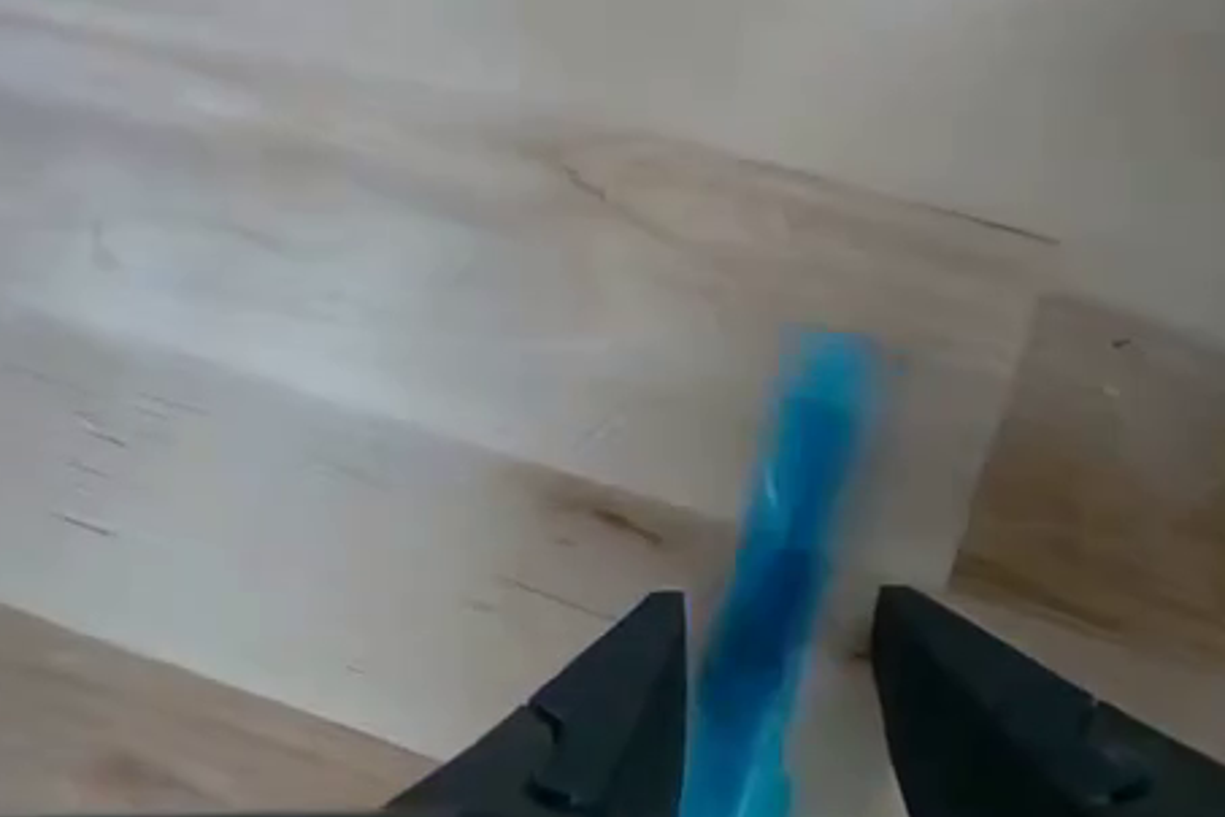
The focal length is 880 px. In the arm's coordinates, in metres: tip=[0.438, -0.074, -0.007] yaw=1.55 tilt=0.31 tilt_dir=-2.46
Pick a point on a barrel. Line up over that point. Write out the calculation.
Barrel: at (761, 623)
Going straight down, the gripper lands at: (791, 625)
Error right in the image ≈ -0.003 m
Error up in the image ≈ 0.001 m
Image right, in the arm's axes = (cos(yaw), sin(yaw)) = (cos(1.55), sin(1.55)) = (0.021, 1.000)
Image up, in the arm's axes = (-sin(yaw), cos(yaw)) = (-1.000, 0.021)
Move = error right × image right + error up × image up = -0.003 × (0.021, 1.000) + 0.001 × (-1.000, 0.021) = (-0.001, -0.003) m
Goal = tip + move = (0.438, -0.074) + (-0.001, -0.003) = (0.437, -0.077) m
Length of the move = √((-0.001)² + (-0.003)²) = 0.003 m
Lined up before the move (within 0.02 m)? 0.003 < 0.02, so yes
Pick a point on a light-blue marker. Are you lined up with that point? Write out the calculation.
Light-blue marker: at (809, 450)
Going straight down, the gripper lands at: (791, 625)
Error right in the image ≈ 0.003 m
Error up in the image ≈ 0.022 m
Image right, in the arm's axes = (cos(yaw), sin(yaw)) = (cos(1.55), sin(1.55)) = (0.021, 1.000)
Image up, in the arm's axes = (-sin(yaw), cos(yaw)) = (-1.000, 0.021)
Move = error right × image right + error up × image up = 0.003 × (0.021, 1.000) + 0.022 × (-1.000, 0.021) = (-0.022, 0.003) m
Goal = tip + move = (0.438, -0.074) + (-0.022, 0.003) = (0.416, -0.071) m
Length of the move = √((-0.022)² + 0.003²) = 0.022 m
Lined up (within 0.02 m)? 0.022 ≥ 0.02, so no
